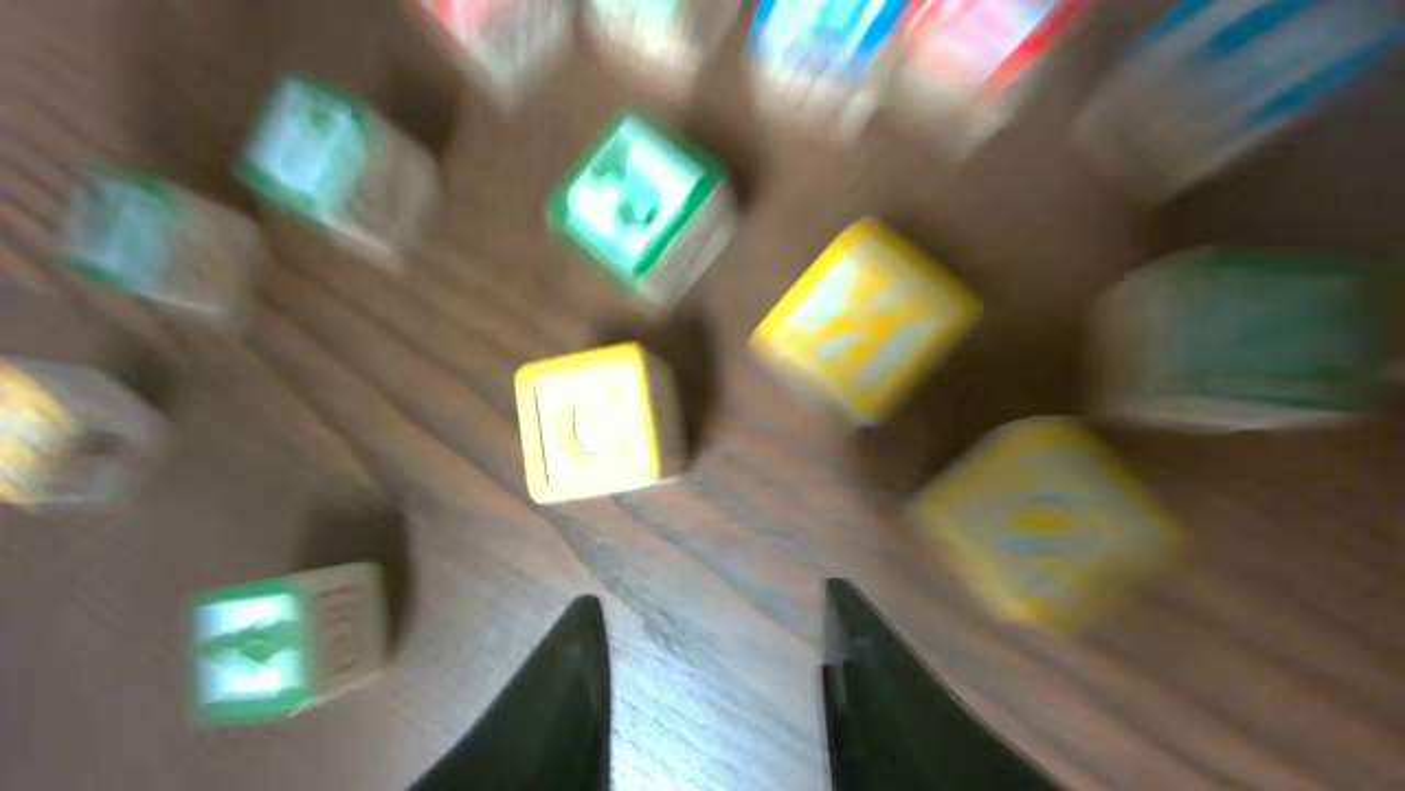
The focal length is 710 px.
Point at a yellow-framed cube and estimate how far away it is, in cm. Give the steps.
Location: (1050, 528)
Edge pixels: (977, 446), (1109, 598)
Span in pixels = sqrt((1109 - 977)**2 + (598 - 446)**2) = 201 px
True span ~ 3.6 cm
Distance from the camera = focal length * true span / span in pixels = 710 * 3.6 / 201 = 12.7 cm
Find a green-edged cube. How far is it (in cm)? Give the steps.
Location: (642, 209)
Edge pixels: (586, 158), (715, 257)
Span in pixels = sqrt((715 - 586)**2 + (257 - 158)**2) = 163 px
True span ~ 3.9 cm
Distance from the camera = focal length * true span / span in pixels = 710 * 3.9 / 163 = 17.0 cm
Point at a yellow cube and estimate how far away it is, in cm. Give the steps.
Location: (874, 315)
Edge pixels: (806, 271), (923, 374)
Span in pixels = sqrt((923 - 806)**2 + (374 - 271)**2) = 156 px
True span ~ 3.2 cm
Distance from the camera = focal length * true span / span in pixels = 710 * 3.2 / 156 = 14.6 cm
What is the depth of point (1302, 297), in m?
0.13
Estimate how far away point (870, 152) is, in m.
0.18
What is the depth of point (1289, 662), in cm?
14.9
